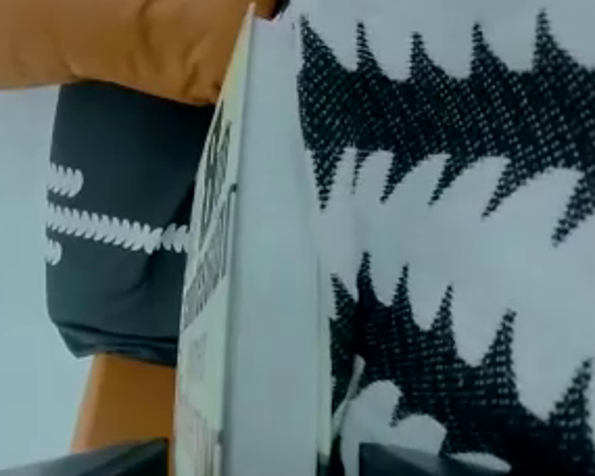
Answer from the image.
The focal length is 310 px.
What is the depth value of the spot at (291,395)?

approx. 8.0 cm

What is the depth value of the spot at (247,435)?

approx. 7.3 cm

What is the depth value of the spot at (78,287)?

approx. 48.3 cm

What is the depth value of the spot at (92,412)?

approx. 36.8 cm

What is the depth value of the spot at (5,451)?

approx. 52.7 cm

What is the depth value of the spot at (111,262)?

approx. 47.6 cm

Using depth, how far is the spot at (247,435) from the spot at (5,451)?

approx. 104.3 cm

What's the z-distance of the spot at (168,63) from the camera?

approx. 27.2 cm

